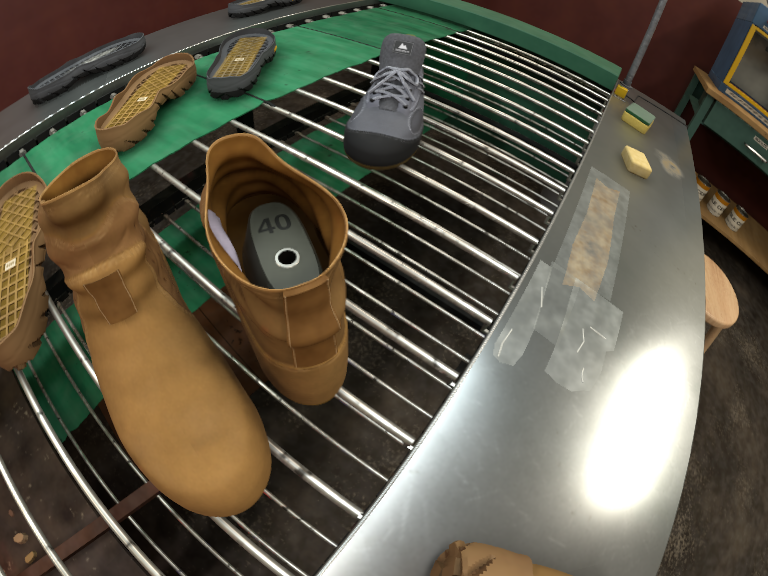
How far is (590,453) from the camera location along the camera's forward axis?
26.9cm

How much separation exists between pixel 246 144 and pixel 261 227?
0.06 meters

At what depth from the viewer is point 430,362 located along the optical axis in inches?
13.00

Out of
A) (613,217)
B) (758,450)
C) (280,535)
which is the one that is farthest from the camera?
(758,450)

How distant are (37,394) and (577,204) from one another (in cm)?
104.6

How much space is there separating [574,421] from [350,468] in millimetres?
771

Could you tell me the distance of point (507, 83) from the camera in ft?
3.81

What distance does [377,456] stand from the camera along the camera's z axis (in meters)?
0.95

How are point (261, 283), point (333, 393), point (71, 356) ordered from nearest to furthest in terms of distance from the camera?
point (261, 283) < point (333, 393) < point (71, 356)

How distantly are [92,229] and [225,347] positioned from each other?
96.5cm

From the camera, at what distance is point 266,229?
0.782 ft

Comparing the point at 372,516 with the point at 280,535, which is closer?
the point at 372,516

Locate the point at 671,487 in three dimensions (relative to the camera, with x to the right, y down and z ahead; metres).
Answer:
(0.261, 0.181, 0.251)

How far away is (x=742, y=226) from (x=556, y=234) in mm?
2297

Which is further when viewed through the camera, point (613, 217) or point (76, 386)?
point (76, 386)

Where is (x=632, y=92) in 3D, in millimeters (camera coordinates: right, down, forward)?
(725, -571, 869)

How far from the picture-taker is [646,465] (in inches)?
10.39

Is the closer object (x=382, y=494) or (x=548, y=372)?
(x=382, y=494)

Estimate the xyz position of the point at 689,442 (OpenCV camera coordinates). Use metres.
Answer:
(0.302, 0.153, 0.278)

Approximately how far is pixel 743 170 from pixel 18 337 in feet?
10.04

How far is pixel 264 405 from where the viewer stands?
994 mm

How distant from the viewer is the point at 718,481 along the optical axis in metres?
0.94

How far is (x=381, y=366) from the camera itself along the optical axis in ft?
3.64
